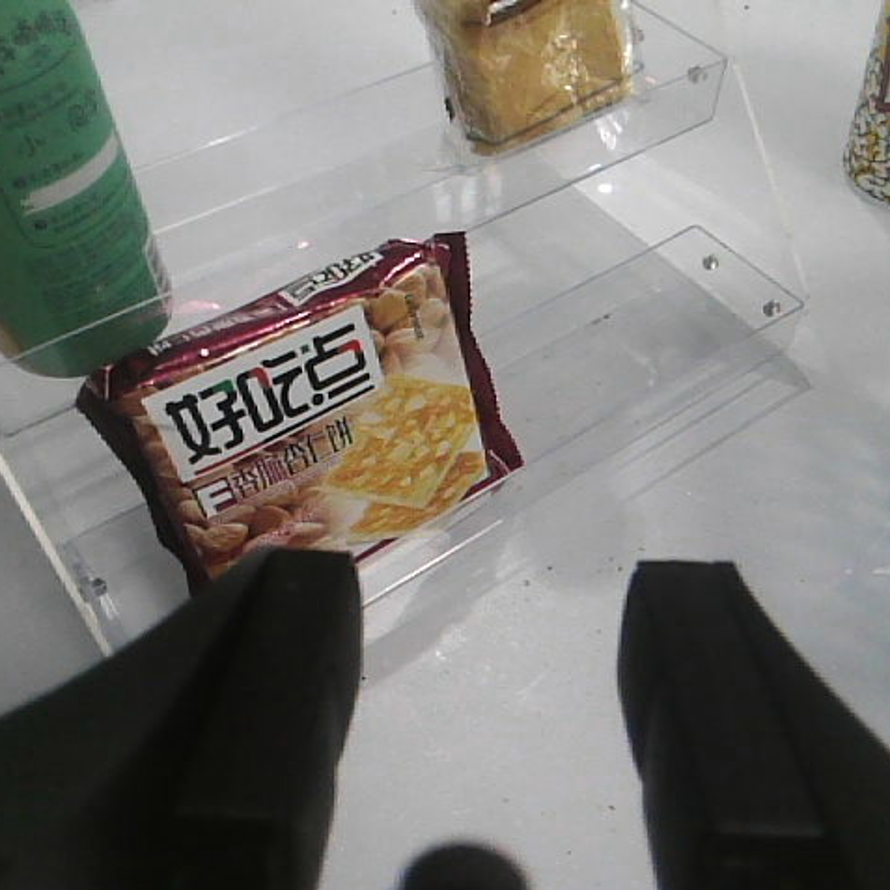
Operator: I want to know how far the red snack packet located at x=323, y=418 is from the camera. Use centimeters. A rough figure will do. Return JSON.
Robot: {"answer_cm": 33}
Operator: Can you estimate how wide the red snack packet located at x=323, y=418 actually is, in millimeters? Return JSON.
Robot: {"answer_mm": 133}
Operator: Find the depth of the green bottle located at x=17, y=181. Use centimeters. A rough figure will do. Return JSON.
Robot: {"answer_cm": 27}
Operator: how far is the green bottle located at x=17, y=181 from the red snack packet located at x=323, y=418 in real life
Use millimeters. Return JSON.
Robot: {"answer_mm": 119}
